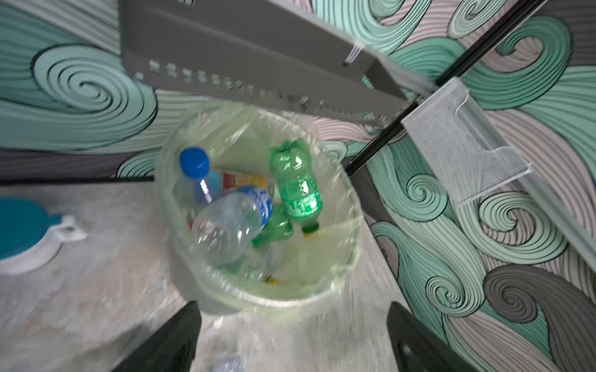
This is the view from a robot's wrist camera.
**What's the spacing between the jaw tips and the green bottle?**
About 224 millimeters.

